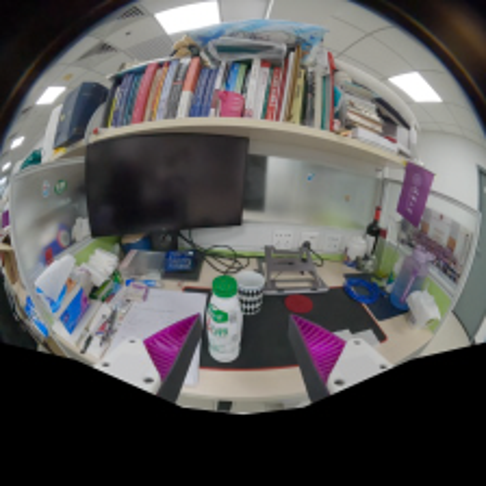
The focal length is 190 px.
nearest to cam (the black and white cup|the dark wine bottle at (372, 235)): The black and white cup
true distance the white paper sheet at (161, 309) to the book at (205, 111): 57.5cm
